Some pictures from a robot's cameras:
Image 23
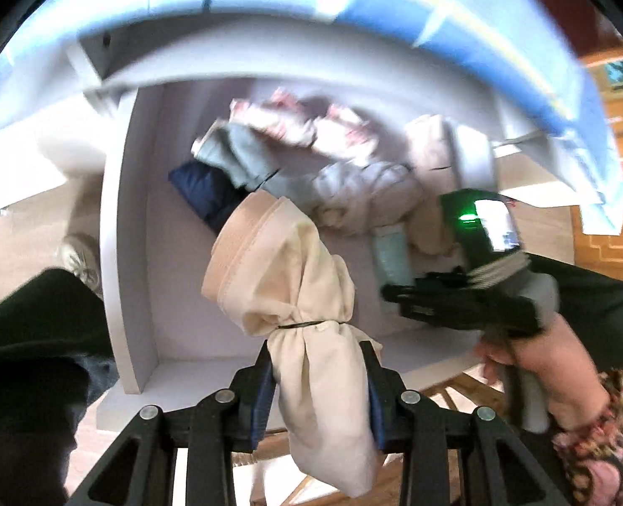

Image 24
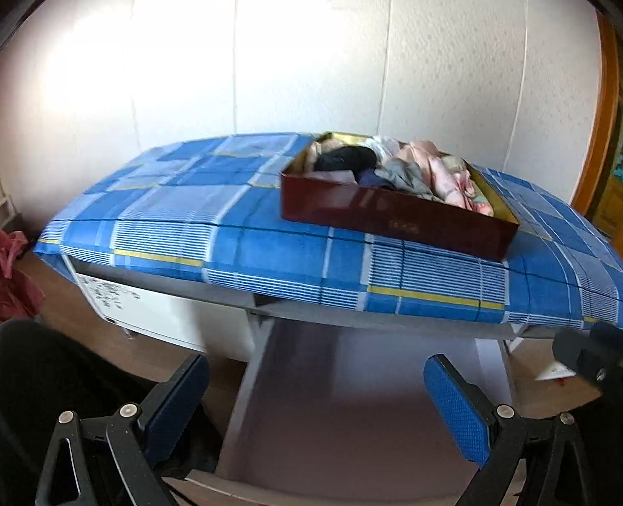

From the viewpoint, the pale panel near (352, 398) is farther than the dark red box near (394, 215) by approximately 15 centimeters.
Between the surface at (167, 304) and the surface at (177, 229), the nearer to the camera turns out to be the surface at (177, 229).
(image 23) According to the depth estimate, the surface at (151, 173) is 25 centimeters from the camera.
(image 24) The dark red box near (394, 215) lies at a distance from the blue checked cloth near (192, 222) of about 27 centimeters.
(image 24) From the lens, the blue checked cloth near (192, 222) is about 34 centimeters away.
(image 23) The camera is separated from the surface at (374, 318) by 32 centimeters.
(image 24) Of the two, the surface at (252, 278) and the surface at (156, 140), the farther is the surface at (156, 140).
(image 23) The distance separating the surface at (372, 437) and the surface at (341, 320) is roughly 5 centimeters.
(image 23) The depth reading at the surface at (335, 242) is 31 centimeters.
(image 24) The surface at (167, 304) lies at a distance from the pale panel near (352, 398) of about 42 centimeters.
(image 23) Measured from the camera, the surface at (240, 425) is 6 centimeters away.
